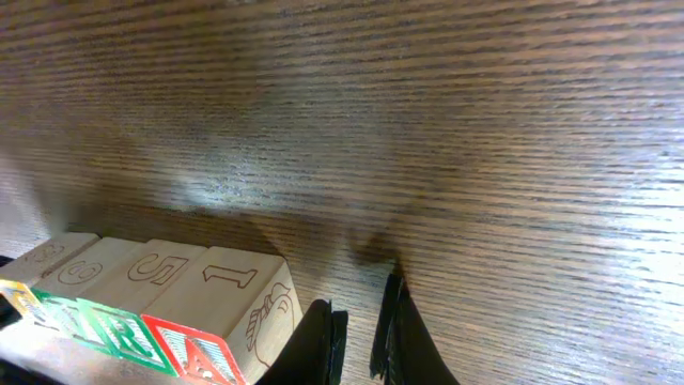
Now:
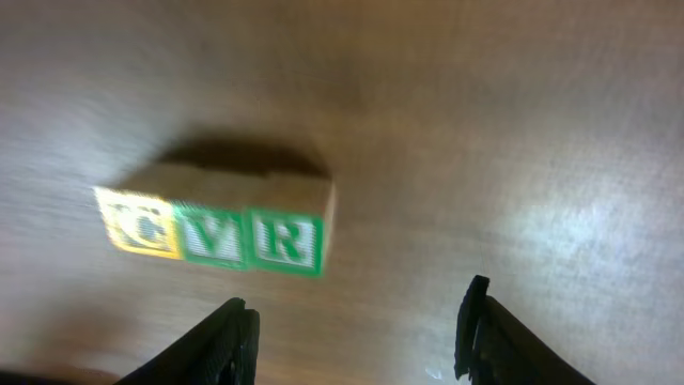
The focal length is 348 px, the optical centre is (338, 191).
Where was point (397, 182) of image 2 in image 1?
[298, 252]
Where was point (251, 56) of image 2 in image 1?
[92, 107]
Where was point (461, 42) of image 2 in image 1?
[300, 38]
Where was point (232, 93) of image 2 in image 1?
[98, 152]
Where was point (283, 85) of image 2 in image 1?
[133, 137]
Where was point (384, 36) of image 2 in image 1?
[202, 54]
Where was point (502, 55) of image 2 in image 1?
[372, 45]
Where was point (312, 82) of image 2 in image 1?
[157, 130]
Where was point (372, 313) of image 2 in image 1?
out of view
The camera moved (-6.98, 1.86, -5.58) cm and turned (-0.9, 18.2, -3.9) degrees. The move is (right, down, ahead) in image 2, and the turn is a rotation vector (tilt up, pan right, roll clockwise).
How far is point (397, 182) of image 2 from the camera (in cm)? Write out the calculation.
Match in image 1: (298, 252)
Lens distortion: small
Without the rotation = (298, 252) rotated by (0.9, -18.2, 3.9) degrees = (173, 245)
Shift in x = 173 − 397 = -224 px
Pixels from centre = 173 − 338 = -165 px
Depth = (focal length × move right − pixels from centre × move ahead) ÷ shift = (348 × (-6.98) − (-165) × (-5.58)) ÷ (-224) = (-2429.04 − 920.7) ÷ (-224) = -3349.74 ÷ (-224) = 15.0 cm
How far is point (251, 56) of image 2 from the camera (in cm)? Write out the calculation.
Match in image 1: (92, 107)
Lens distortion: small
Without the rotation = (92, 107) rotated by (0.9, -18.2, 3.9) degrees = (-123, 42)
Shift in x = -123 − 251 = -374 px
Pixels from centre = -123 − 338 = -461 px
Depth = (focal length × move right − pixels from centre × move ahead) ÷ shift = (348 × (-6.98) − (-461) × (-5.58)) ÷ (-374) = (-2429.04 − 2572.38) ÷ (-374) = -5001.42 ÷ (-374) = 13.4 cm
